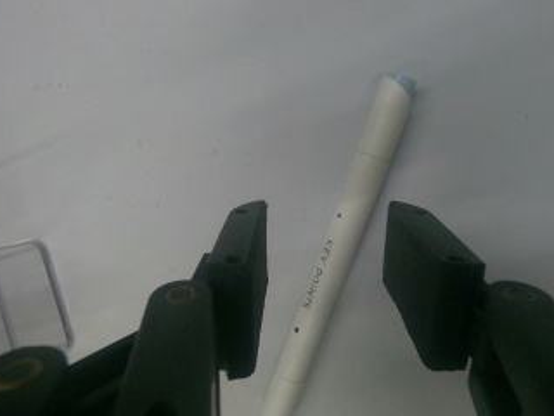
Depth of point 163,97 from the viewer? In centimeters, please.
16.3

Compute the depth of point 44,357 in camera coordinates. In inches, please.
2.2

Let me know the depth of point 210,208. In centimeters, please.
16.2

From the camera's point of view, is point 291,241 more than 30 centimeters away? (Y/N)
N.

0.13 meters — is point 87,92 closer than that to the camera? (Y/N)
N.

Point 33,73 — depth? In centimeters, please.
18.5

